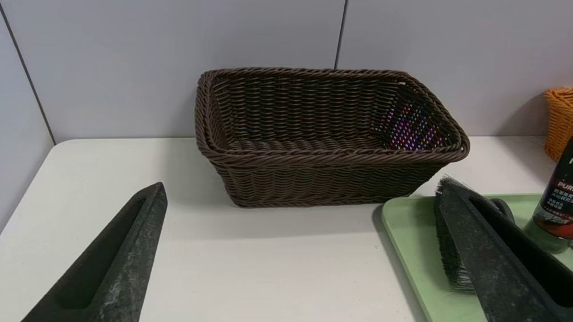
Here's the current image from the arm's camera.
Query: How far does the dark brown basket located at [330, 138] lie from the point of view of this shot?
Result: about 55.5cm
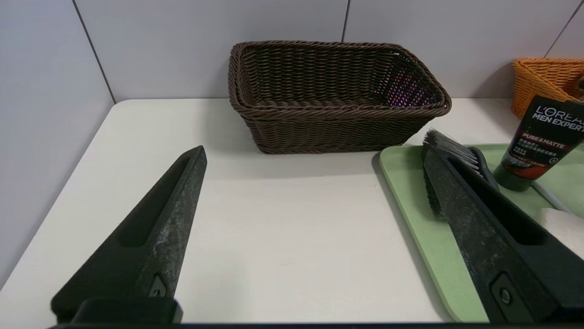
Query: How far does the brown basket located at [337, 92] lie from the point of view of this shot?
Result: about 54.1cm
